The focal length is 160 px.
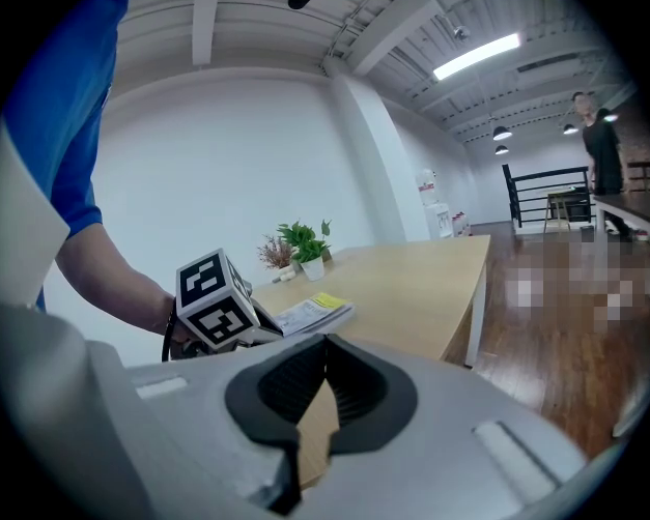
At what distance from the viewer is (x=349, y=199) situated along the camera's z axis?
53.01 inches

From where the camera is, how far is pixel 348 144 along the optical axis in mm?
1347

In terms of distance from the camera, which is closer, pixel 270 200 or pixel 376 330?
pixel 376 330

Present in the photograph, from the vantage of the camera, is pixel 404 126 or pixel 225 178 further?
pixel 404 126

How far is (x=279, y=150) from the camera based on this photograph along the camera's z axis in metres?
1.023

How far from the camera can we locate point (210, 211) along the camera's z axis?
82.6 centimetres

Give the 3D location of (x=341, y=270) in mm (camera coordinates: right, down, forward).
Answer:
(75, 49, 700)

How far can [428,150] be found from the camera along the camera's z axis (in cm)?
225.7

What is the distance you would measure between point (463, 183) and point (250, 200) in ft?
16.751

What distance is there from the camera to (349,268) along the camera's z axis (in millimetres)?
689

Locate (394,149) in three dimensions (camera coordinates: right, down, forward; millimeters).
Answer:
(705, -1126, 1310)

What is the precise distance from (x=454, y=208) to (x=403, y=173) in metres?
2.367

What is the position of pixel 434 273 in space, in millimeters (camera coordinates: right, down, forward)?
(294, 39, 367)

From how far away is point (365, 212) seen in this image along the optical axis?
4.714 ft

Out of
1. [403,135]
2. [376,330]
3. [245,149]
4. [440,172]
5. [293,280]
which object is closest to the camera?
[376,330]

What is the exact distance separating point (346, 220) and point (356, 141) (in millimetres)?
844

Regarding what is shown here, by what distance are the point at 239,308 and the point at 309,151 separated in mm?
1383

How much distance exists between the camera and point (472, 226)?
2947mm

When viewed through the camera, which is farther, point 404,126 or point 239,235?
point 404,126

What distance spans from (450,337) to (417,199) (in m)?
1.692

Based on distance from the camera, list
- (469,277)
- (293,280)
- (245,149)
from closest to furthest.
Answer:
(469,277) → (293,280) → (245,149)

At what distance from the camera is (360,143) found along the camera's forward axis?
1.296m

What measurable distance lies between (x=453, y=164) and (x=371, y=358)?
4.952 meters
